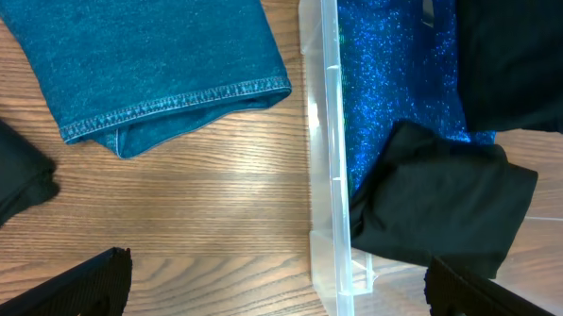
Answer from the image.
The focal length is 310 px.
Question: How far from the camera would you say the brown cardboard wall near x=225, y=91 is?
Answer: brown cardboard wall not found

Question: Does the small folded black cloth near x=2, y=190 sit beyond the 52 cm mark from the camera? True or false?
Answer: false

